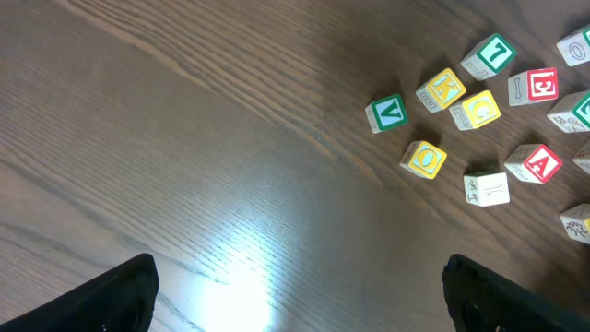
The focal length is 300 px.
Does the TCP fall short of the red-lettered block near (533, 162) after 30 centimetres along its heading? no
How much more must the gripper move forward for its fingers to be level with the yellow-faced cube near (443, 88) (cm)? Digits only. 23
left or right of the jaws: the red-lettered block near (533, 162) right
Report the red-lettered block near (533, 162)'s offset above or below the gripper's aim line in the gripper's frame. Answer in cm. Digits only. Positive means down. 5
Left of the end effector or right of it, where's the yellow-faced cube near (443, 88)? right
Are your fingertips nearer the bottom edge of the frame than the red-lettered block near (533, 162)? yes
